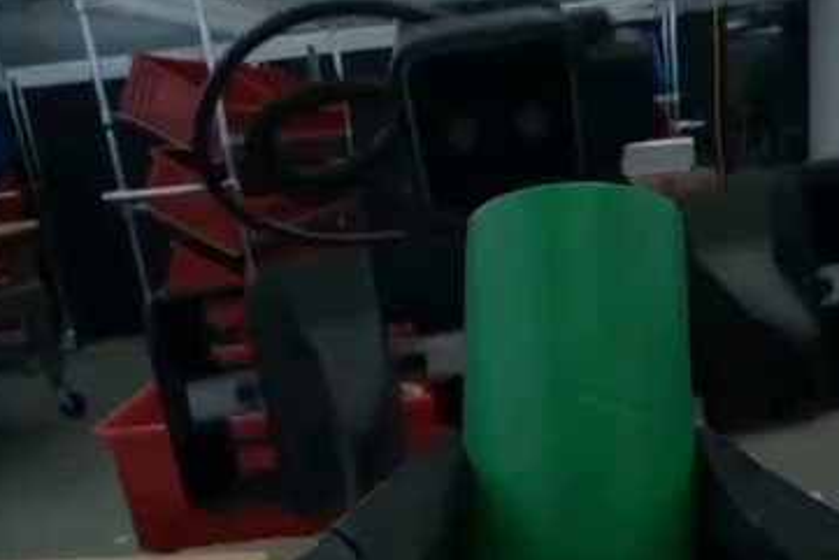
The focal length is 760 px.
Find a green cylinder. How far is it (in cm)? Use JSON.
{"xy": [579, 403], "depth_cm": 8.9}
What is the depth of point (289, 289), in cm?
16.8
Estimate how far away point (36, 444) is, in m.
3.403
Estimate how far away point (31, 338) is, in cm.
380.4
